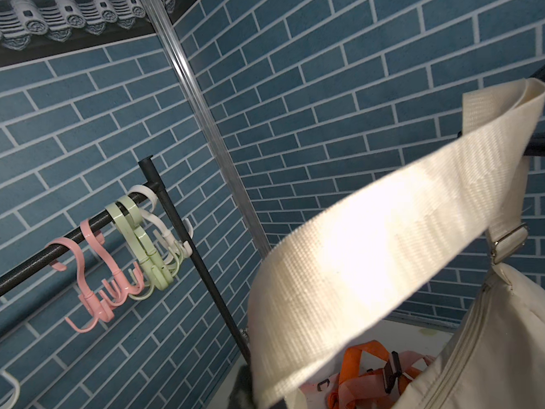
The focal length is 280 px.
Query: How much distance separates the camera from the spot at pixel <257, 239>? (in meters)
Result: ~0.943 meters
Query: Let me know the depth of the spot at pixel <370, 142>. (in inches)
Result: ~23.4 inches
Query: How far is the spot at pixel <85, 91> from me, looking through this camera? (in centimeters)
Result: ~56.6 centimeters
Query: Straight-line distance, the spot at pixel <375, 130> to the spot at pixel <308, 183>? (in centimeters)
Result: ~21.4 centimeters
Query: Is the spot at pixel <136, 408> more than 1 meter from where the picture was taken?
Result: no
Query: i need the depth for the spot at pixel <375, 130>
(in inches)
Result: ~22.7 inches
